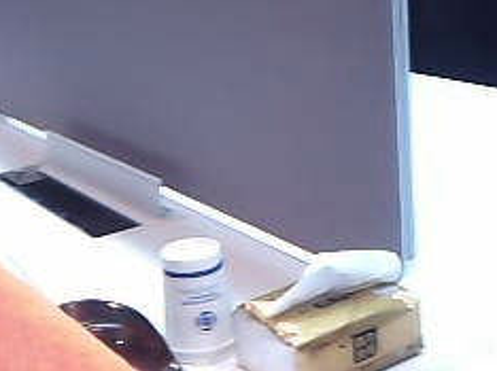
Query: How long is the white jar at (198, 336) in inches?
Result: Around 4.3 inches long.
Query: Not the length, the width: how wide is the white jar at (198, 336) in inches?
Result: Approximately 2.1 inches.
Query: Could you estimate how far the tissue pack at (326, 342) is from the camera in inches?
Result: Somewhere near 30.6 inches.
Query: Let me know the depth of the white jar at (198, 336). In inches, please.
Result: Looks like 33.6 inches.
